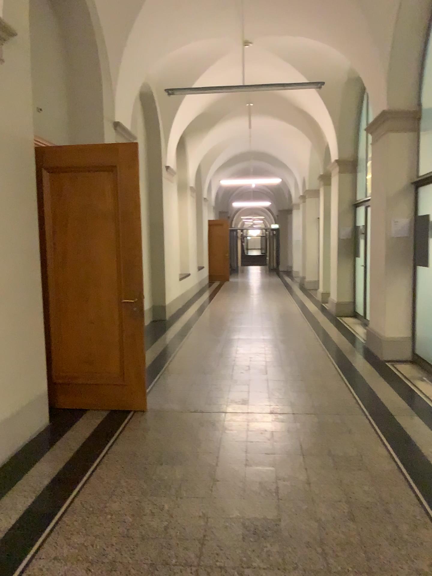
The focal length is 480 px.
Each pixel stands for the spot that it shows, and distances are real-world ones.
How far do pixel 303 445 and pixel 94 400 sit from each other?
195 centimetres

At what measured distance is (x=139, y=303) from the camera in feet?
14.0

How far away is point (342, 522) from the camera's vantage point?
258 centimetres

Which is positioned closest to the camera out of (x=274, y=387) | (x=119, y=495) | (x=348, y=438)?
(x=119, y=495)

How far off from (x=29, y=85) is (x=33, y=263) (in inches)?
53.3

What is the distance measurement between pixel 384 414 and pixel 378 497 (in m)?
1.39

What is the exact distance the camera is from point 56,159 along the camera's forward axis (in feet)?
13.9

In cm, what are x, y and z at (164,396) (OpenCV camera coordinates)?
(-52, 107, 470)

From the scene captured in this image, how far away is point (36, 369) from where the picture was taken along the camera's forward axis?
12.5 feet

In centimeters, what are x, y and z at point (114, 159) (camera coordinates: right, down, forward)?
(-88, -109, 412)

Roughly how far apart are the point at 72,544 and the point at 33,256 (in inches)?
85.0

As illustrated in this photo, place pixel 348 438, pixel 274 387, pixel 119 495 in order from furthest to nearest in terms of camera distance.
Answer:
pixel 274 387 → pixel 348 438 → pixel 119 495

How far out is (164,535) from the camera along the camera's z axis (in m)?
2.48

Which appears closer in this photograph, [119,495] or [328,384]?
[119,495]

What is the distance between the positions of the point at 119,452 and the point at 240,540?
1.31 m

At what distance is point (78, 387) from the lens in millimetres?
4375

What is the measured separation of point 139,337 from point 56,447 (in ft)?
3.76

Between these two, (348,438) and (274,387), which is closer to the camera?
(348,438)

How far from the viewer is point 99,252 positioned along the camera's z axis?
425 cm

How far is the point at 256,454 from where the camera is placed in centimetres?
338

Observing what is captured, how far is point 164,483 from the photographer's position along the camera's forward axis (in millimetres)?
2996

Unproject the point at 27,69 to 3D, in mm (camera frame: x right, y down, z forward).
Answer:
(-1413, -1611, 3568)
